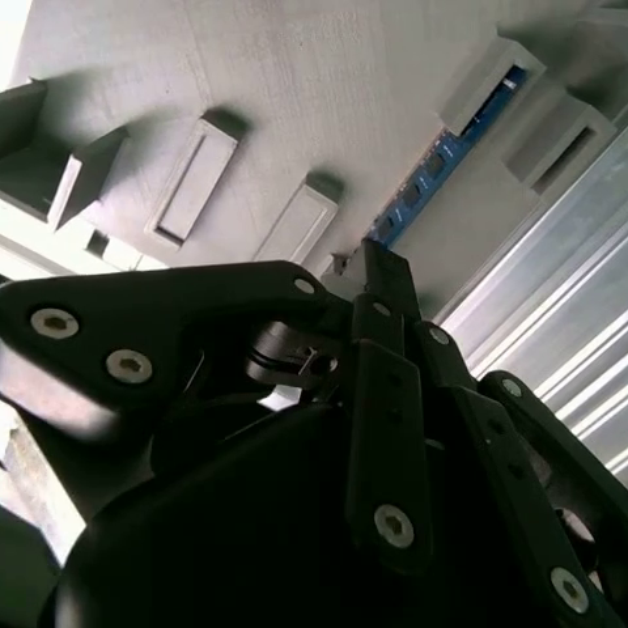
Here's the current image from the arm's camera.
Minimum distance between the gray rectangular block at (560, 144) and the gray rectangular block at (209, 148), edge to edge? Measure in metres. Approximately 0.11 m
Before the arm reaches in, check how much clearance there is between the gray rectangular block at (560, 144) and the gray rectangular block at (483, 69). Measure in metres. Approximately 0.02 m
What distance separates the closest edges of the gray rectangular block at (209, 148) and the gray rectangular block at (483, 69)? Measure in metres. Approximately 0.08 m
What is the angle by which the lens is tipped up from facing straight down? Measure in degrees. Approximately 33°
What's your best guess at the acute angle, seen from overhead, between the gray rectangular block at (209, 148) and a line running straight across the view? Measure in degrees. Approximately 58°
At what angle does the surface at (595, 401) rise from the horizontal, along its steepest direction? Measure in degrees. Approximately 1°
